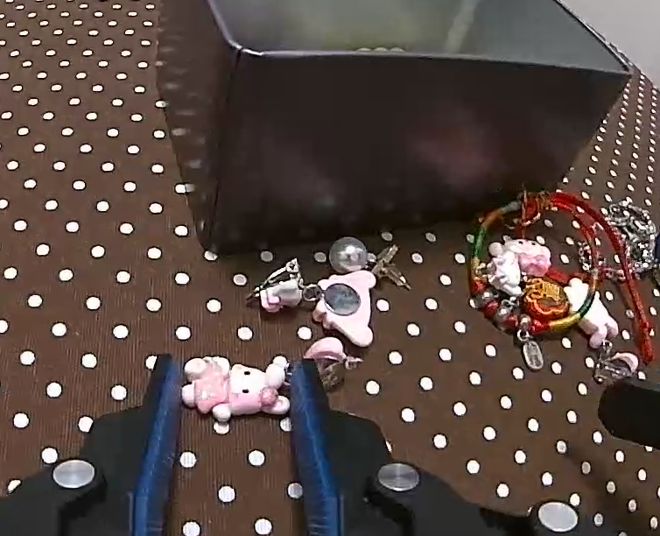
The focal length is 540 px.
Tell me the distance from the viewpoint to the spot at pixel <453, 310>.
roughly 16.5 centimeters
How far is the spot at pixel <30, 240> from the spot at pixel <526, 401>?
roughly 15.5 centimeters
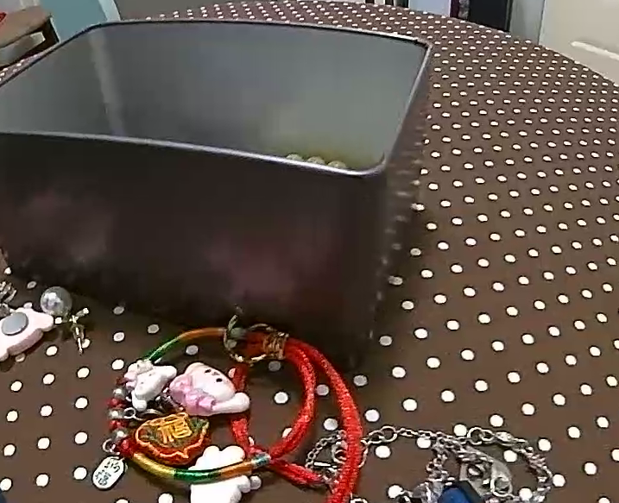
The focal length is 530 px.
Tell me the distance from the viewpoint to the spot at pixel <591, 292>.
roughly 18.2 centimeters
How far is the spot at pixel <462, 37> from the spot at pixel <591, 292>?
roughly 26.4 centimeters
